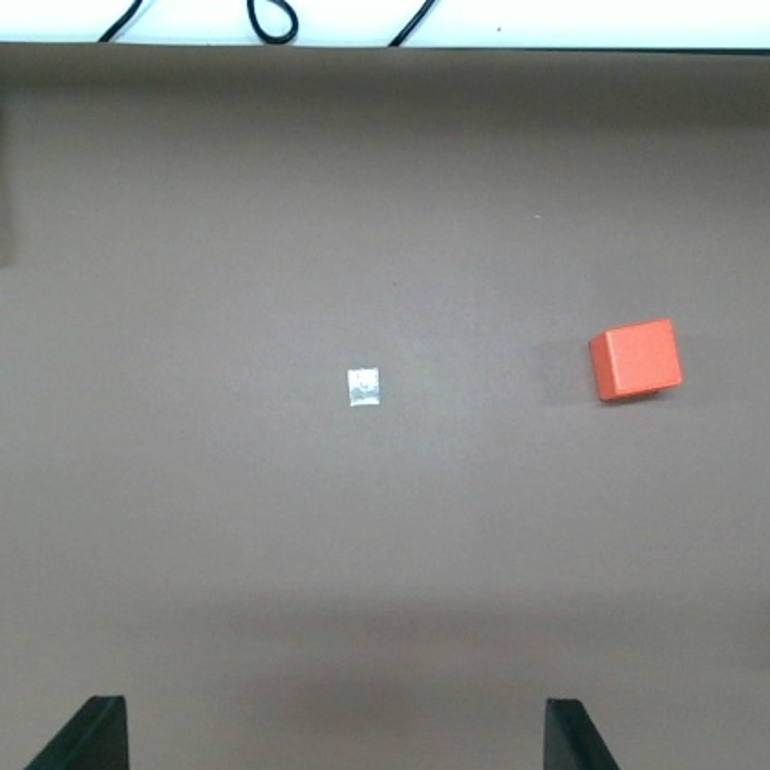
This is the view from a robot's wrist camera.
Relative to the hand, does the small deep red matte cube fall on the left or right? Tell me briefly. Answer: Looks like right.
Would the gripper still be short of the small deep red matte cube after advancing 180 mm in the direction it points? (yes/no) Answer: yes
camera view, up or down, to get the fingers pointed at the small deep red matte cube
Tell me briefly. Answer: The answer is up.
